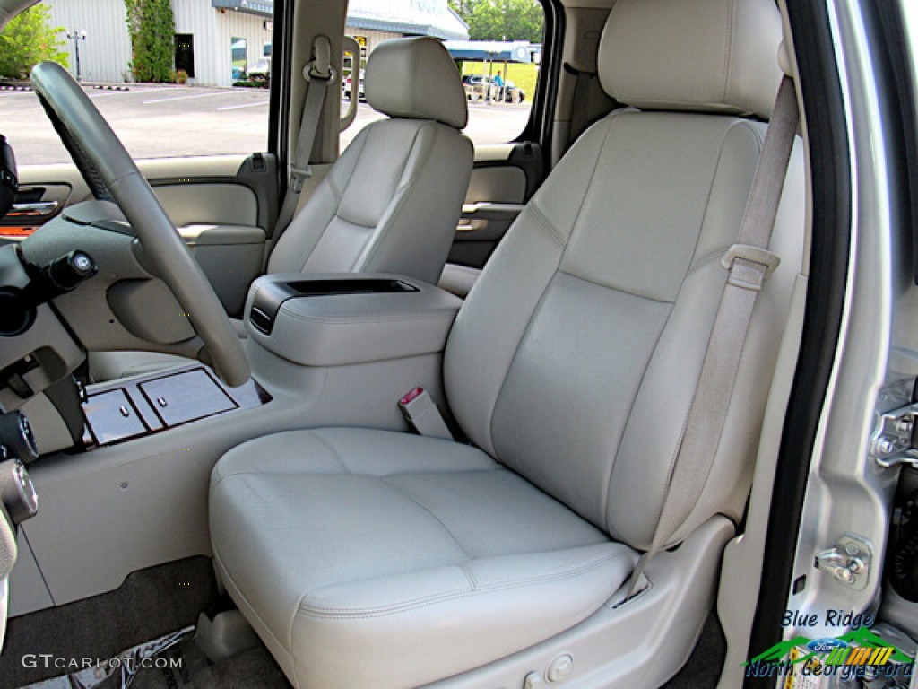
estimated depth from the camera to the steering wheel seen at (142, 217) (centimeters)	129.3
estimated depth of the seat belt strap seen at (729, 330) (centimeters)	151.0
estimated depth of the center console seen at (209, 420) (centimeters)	180.1
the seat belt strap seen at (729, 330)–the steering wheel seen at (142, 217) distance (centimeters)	67.9
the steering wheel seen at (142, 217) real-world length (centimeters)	38.5
